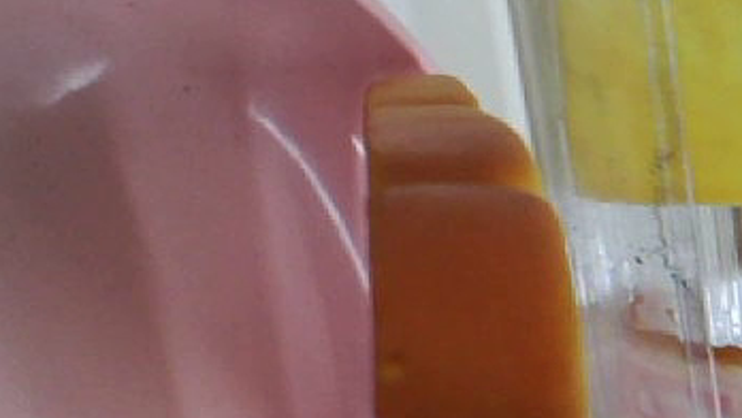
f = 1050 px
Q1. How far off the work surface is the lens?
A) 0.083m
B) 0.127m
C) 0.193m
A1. C

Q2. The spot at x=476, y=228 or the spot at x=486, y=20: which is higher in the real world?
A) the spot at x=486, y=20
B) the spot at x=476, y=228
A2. B

